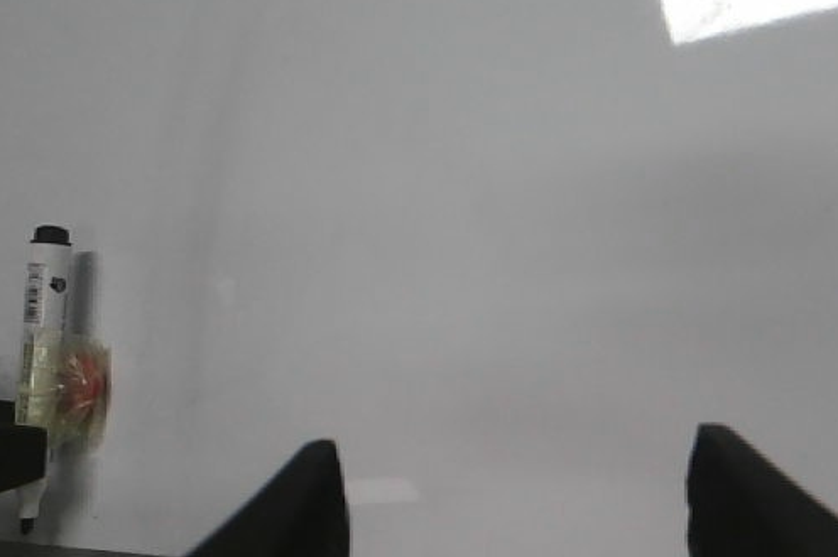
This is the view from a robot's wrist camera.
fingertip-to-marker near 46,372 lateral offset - left: 159 mm
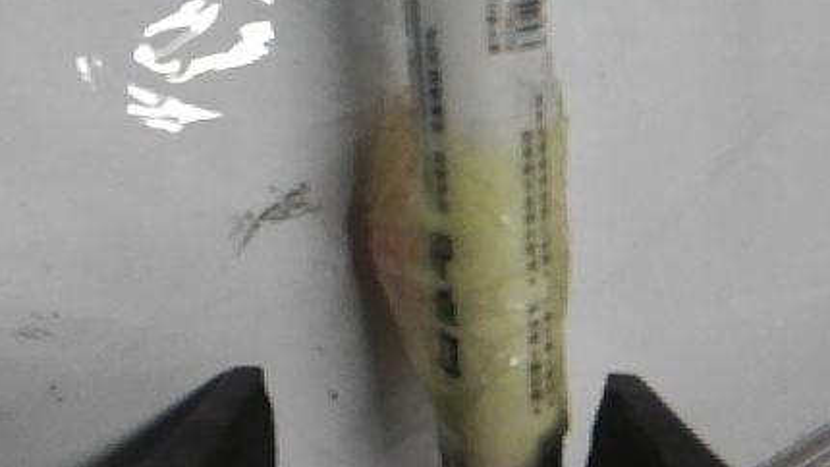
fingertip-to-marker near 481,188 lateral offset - right: 5 mm
